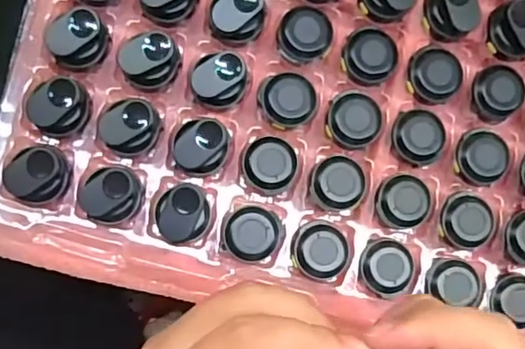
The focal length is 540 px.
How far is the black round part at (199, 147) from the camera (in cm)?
27.7
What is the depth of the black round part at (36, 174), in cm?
26.7
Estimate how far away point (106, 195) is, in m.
0.264
